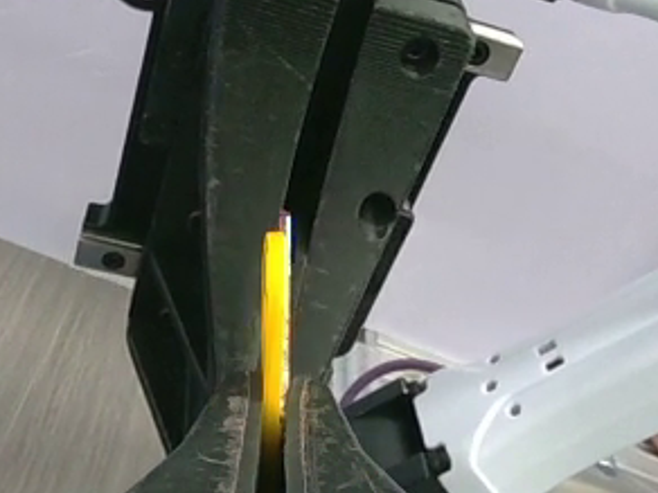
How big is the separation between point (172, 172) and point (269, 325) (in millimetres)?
75

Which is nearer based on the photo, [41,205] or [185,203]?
[185,203]

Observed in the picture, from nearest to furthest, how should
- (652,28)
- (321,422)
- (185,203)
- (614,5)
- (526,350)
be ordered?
(321,422)
(185,203)
(614,5)
(526,350)
(652,28)

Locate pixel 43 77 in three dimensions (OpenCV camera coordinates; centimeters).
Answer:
(-21.2, -12.6, 65.3)

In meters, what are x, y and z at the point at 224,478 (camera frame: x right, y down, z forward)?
(-0.012, 0.026, 0.096)

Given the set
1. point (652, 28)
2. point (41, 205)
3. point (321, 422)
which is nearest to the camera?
point (321, 422)

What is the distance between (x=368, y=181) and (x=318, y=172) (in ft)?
0.035

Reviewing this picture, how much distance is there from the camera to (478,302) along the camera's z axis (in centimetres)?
75.3

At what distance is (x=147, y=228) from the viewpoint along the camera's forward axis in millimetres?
216

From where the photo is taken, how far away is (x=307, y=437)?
0.364 ft

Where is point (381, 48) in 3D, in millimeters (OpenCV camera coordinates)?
(10, -39, 176)

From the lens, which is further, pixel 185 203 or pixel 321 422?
pixel 185 203

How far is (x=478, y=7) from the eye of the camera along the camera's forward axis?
63.4cm

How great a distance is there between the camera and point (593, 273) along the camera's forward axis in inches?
29.15

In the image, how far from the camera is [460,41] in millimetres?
178

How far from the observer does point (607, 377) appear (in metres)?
0.370

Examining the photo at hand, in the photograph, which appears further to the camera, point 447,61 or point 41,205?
point 41,205

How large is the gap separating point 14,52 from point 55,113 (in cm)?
5.2

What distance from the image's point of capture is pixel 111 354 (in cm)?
59.1

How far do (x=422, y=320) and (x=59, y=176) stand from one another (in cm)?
32.3

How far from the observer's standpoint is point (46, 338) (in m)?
0.575

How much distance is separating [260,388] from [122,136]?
0.571 metres

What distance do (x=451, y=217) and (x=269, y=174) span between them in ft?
1.798
